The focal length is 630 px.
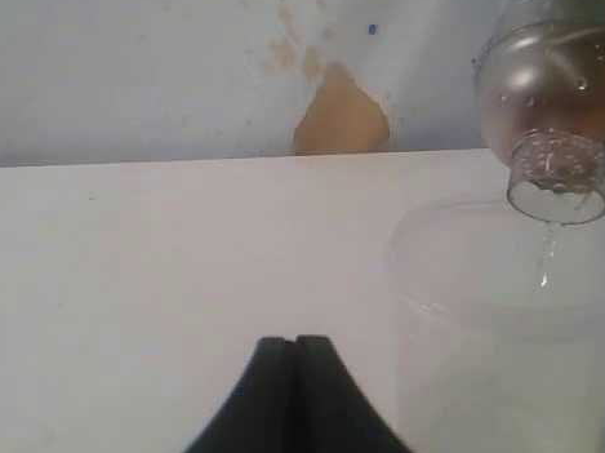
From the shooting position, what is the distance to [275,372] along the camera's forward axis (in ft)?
0.328

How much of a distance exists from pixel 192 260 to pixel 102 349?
11.5cm

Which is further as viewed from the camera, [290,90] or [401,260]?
[290,90]

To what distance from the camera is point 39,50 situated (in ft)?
2.061

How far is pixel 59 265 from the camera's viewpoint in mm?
510

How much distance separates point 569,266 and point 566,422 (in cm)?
15.7

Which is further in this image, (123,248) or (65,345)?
(123,248)

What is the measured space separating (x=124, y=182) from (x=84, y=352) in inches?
10.71

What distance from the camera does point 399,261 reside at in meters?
0.480

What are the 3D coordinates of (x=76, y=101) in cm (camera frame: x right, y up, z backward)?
(-23.9, 13.3, -66.4)

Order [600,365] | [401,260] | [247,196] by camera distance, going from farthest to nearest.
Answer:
[247,196] → [401,260] → [600,365]

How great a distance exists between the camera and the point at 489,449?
319 millimetres

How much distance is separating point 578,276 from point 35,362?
1.204 feet

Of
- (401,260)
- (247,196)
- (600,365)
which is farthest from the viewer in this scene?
(247,196)

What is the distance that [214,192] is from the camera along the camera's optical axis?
0.620 m

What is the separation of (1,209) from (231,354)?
32.9 centimetres

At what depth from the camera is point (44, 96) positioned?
0.657 meters

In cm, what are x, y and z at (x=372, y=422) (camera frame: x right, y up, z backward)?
(0.9, -2.6, -8.7)

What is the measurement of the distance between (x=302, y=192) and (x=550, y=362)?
0.295m

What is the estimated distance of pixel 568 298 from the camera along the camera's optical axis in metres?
0.431

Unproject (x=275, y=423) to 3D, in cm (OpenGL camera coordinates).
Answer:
(-0.4, -2.6, -8.6)

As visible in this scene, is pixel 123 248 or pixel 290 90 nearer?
pixel 123 248

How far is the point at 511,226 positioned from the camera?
1.711 feet
